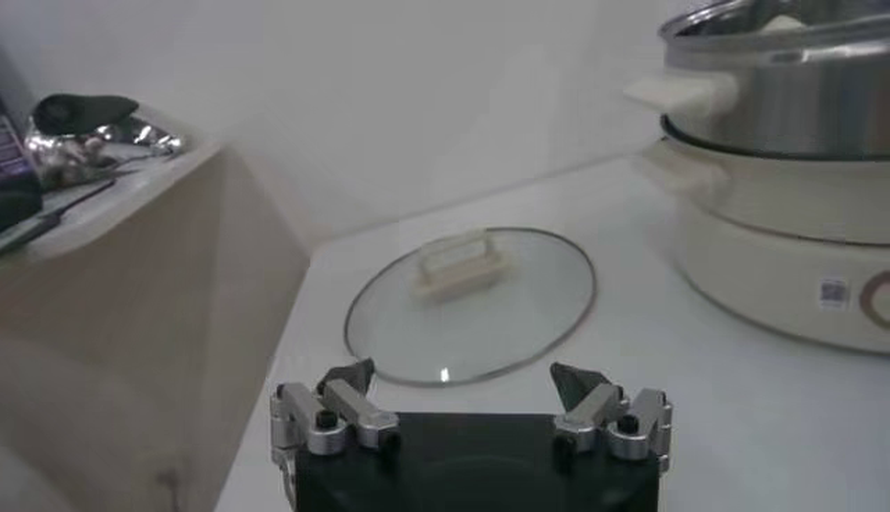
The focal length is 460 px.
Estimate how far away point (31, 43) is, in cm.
59.8
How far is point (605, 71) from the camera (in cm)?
66.7
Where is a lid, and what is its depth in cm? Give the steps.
Location: (467, 308)
Endpoints: (346, 337), (594, 277)
Size in pixels = sqrt((594 - 346)**2 + (337 - 277)**2) = 255 px
Actual size ~ 27.2 cm
Distance from the camera = focal length * actual size / size in pixels = 460 * 27.2 / 255 = 49.1 cm
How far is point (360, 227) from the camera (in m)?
0.76
